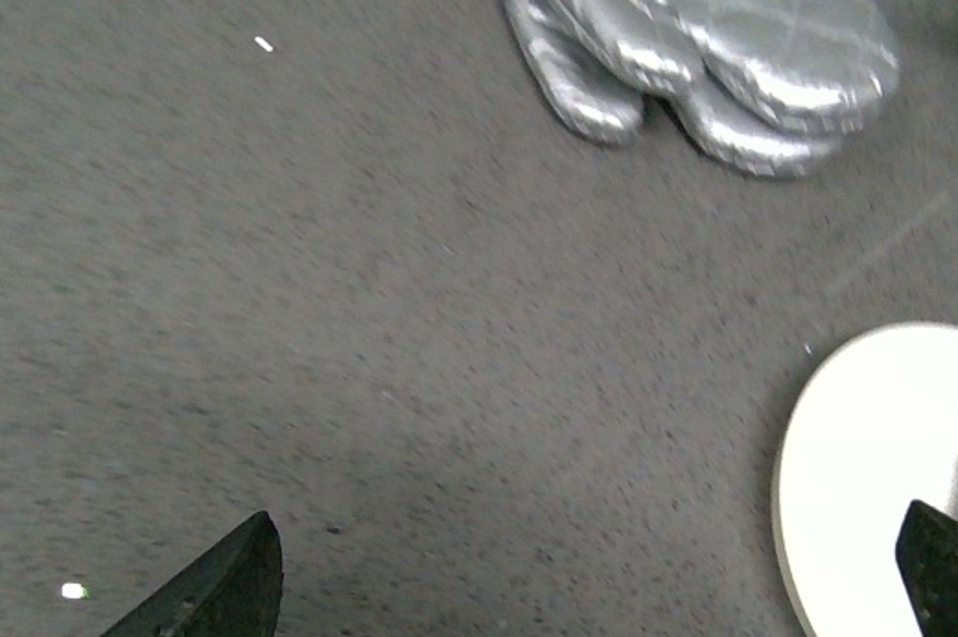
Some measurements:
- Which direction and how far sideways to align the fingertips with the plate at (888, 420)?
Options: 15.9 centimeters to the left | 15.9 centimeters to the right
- 15.9 centimeters to the right
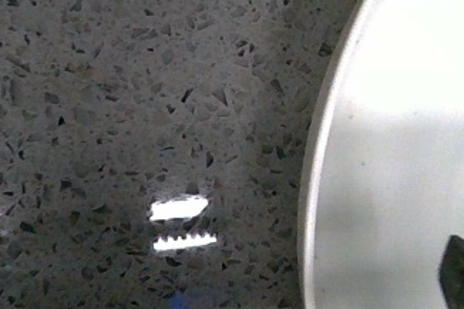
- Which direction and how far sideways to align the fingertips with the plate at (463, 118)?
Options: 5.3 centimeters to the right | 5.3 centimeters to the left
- 5.3 centimeters to the right
